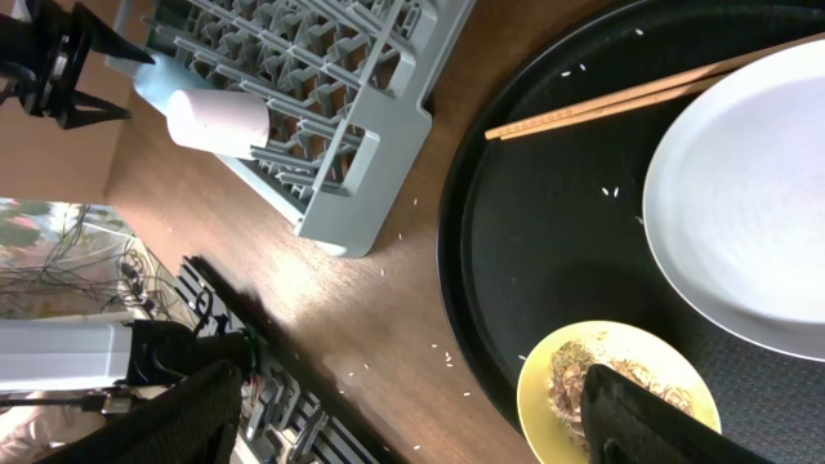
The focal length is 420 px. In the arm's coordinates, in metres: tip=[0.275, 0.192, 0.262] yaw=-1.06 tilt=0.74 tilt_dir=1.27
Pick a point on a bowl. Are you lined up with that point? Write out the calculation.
Bowl: at (625, 342)
Spot straight below the gripper: (595, 301)
Offset right in the picture: about 0.022 m
Offset up in the picture: about -0.024 m
Picture right, in the arm's axes = (cos(yaw), sin(yaw)) = (cos(-1.06), sin(-1.06)) = (0.489, -0.872)
Picture up, in the arm's axes = (-sin(yaw), cos(yaw)) = (0.872, 0.489)
Move = offset right * picture right + offset up * picture up = 0.022 * (0.489, -0.872) + (-0.024) * (0.872, 0.489) = (-0.010, -0.031) m
New position = tip + move = (0.275, 0.192) + (-0.010, -0.031) = (0.265, 0.161) m
Distance to move = sqrt((-0.010)^2 + (-0.031)^2) = 0.033 m
Lined up (within 0.02 m)? 0.033 >= 0.02, so no
